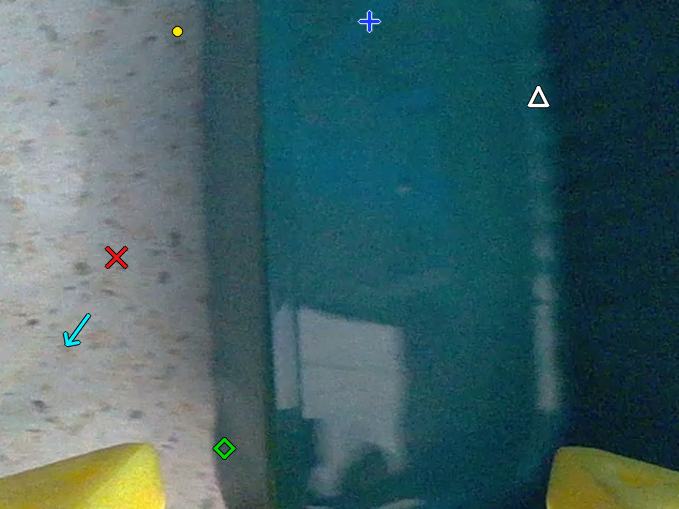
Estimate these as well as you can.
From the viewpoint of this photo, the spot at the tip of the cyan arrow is 15.3 cm away.
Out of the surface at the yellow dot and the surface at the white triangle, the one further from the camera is the surface at the white triangle.
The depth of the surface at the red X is 15.9 cm.
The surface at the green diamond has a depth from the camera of 17.6 cm.
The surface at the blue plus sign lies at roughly 19.6 cm from the camera.
